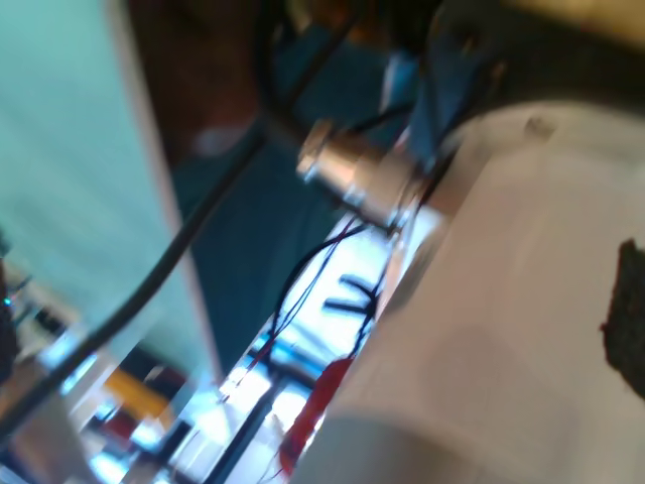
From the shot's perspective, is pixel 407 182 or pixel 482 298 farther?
pixel 407 182

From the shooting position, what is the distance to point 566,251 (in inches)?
6.66

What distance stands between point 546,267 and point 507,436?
0.161ft

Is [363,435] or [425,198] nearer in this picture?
[363,435]

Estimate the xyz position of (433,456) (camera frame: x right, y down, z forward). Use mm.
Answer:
(26, 48, 140)

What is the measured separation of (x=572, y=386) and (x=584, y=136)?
0.083 m

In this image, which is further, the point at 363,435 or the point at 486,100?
the point at 486,100

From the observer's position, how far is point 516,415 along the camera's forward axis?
143 mm

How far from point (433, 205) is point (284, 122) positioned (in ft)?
0.228

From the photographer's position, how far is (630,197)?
0.592 ft

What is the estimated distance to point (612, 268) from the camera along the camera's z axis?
0.546 feet

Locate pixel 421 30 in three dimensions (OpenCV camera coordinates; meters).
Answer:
(0.034, -0.073, 0.208)

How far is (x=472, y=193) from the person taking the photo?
0.201 m

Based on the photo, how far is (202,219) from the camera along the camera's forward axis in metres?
0.215

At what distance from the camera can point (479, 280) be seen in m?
0.169

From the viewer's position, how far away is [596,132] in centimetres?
18.9

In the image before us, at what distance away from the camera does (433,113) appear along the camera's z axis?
0.215 m

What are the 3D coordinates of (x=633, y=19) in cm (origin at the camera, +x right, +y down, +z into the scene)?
(8.7, -6.3, 17.1)

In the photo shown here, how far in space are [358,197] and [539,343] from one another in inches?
3.92

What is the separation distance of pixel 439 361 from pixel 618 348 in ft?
0.140

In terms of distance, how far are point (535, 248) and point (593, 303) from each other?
0.82 inches
